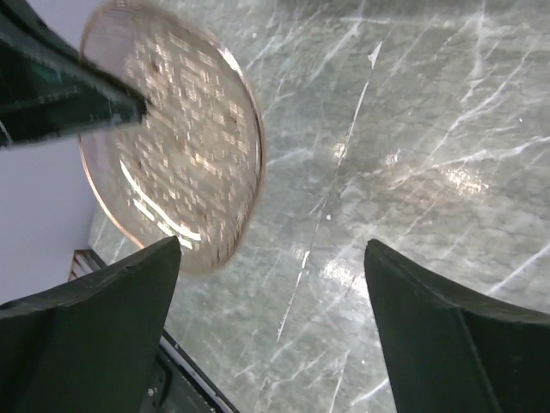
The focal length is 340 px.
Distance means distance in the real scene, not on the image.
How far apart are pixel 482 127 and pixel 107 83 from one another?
26.8cm

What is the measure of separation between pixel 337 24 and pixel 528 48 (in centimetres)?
17.7

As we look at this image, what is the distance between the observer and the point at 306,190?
35.8cm

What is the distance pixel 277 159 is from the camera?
38.8 cm

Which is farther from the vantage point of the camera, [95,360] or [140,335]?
[140,335]

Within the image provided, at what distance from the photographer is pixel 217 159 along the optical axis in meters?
0.19

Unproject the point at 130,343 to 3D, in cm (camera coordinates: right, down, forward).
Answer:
(-4.6, 4.2, 10.2)

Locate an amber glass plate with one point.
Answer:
[172,146]

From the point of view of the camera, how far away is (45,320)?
0.07 metres

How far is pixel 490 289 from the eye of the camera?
0.814 ft

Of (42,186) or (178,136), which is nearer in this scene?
(178,136)

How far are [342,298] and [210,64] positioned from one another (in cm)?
23.9

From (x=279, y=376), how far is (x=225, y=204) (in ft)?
0.84

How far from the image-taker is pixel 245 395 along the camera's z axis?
39.0 centimetres

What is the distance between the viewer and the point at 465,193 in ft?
0.86

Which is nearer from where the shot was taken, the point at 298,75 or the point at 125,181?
the point at 125,181

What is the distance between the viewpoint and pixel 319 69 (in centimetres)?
36.0

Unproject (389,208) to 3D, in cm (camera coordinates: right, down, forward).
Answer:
(9.6, 0.3, 30.1)
